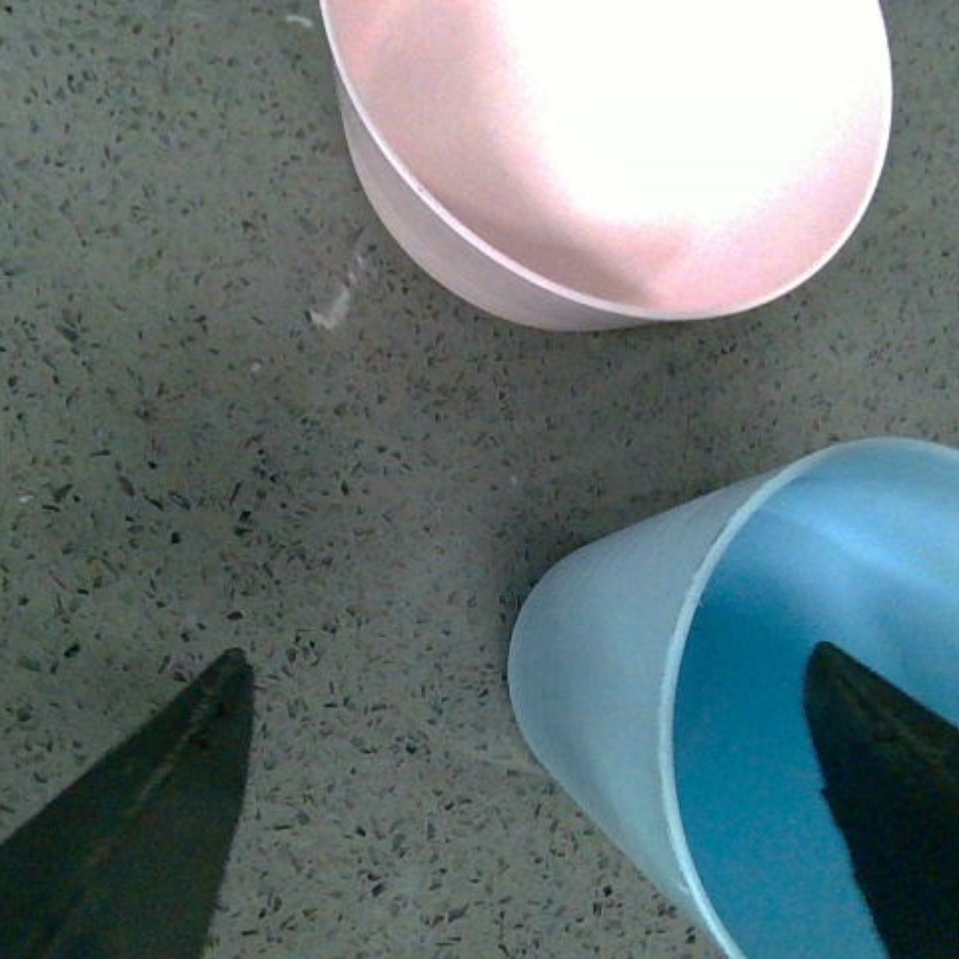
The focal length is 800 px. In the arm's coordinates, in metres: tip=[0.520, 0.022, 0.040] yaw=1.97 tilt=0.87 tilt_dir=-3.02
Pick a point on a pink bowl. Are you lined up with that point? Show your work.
Pink bowl: at (610, 164)
Spot straight below the gripper: (393, 691)
Error right in the image: about 0.045 m
Error up in the image: about 0.127 m
Image right, in the arm's axes = (cos(yaw), sin(yaw)) = (cos(1.97), sin(1.97)) = (-0.389, 0.921)
Image up, in the arm's axes = (-sin(yaw), cos(yaw)) = (-0.921, -0.389)
Move = error right * image right + error up * image up = 0.045 * (-0.389, 0.921) + 0.127 * (-0.921, -0.389) = (-0.134, -0.008) m
New position = tip + move = (0.520, 0.022) + (-0.134, -0.008) = (0.386, 0.014) m
Distance to move = sqrt((-0.134)^2 + (-0.008)^2) = 0.134 m
Lined up (within 0.02 m)? 0.134 >= 0.02, so no
